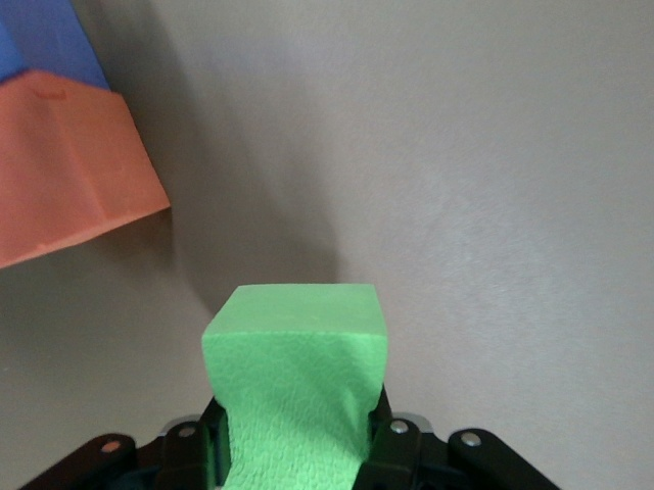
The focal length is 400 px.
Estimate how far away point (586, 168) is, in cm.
20.1
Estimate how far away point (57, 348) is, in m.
0.234
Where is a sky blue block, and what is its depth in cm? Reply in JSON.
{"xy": [44, 28], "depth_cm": 17.1}
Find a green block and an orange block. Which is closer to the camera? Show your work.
Green block: at (296, 351), depth: about 12.3 cm
Orange block: at (78, 178), depth: about 15.4 cm
Depths: 12.3 < 15.4
Closer to the camera: green block
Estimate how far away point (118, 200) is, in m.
0.170
